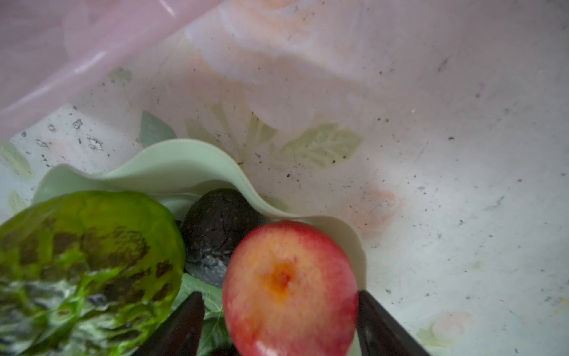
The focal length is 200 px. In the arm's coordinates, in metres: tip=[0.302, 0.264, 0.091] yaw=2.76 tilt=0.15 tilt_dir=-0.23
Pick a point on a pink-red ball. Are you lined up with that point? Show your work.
Pink-red ball: at (289, 286)
Where the gripper would land: (290, 208)
Offset right in the image ≈ 0.006 m
Offset up in the image ≈ 0.024 m (measured parallel to the ground, though from here the point appears below the landing spot)
Image right, in the arm's axes = (cos(yaw), sin(yaw)) = (cos(2.76), sin(2.76)) = (-0.928, 0.372)
Image up, in the arm's axes = (-sin(yaw), cos(yaw)) = (-0.372, -0.928)
Move = offset right × image right + offset up × image up = 0.006 × (-0.928, 0.372) + 0.024 × (-0.372, -0.928) = (-0.014, -0.020) m
Goal = tip + move = (0.302, 0.264) + (-0.014, -0.020) = (0.288, 0.244) m
Distance to move = √((-0.014)² + (-0.020)²) = 0.024 m
Lined up (within 0.02 m)? 0.024 ≥ 0.02, so no
